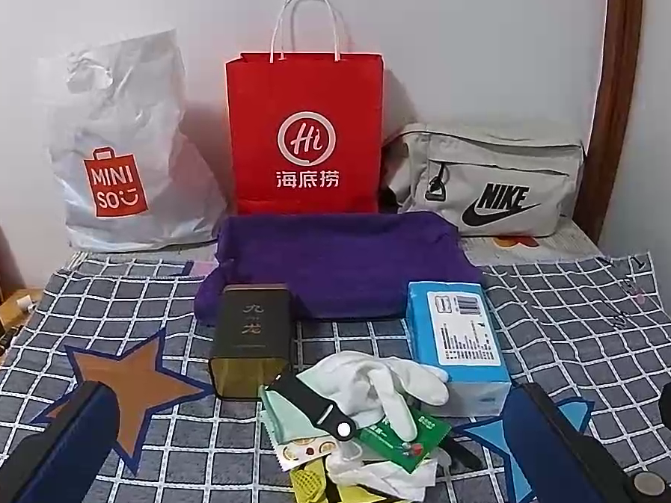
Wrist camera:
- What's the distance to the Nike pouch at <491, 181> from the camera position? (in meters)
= 0.691
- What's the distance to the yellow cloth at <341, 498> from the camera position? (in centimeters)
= 34.1
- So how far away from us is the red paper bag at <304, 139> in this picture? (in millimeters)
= 666
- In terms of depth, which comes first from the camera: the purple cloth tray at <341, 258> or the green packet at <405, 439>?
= green packet
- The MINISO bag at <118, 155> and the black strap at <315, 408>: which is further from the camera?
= MINISO bag
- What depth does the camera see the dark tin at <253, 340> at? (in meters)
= 0.435
